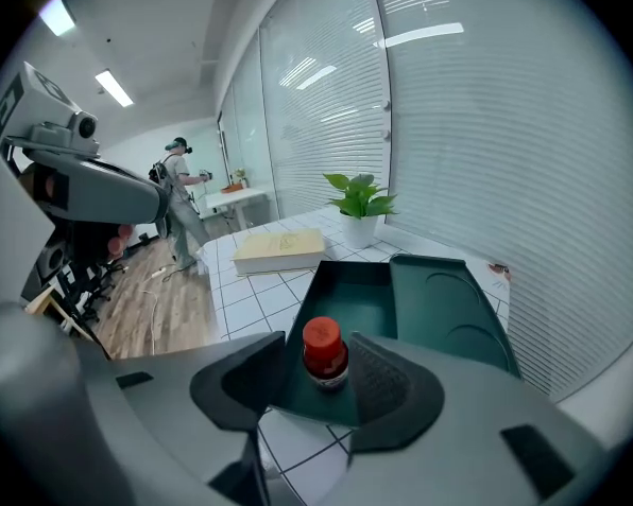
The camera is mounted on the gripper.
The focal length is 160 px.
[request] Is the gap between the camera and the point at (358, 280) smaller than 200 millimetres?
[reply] No.
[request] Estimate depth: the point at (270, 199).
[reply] 1629 millimetres.
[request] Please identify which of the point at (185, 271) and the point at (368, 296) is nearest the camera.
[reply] The point at (368, 296).
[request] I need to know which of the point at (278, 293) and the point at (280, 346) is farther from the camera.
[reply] The point at (278, 293).
